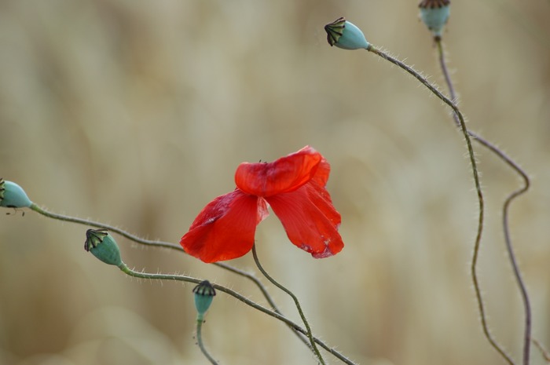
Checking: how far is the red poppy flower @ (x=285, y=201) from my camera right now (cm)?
42.8cm

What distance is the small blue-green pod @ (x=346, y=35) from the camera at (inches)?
16.2in

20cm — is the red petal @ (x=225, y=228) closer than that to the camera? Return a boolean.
false

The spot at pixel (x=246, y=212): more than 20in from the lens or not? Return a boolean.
false

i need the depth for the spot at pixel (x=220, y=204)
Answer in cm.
42.1cm

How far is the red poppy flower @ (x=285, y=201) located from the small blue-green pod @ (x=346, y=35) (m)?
0.063m

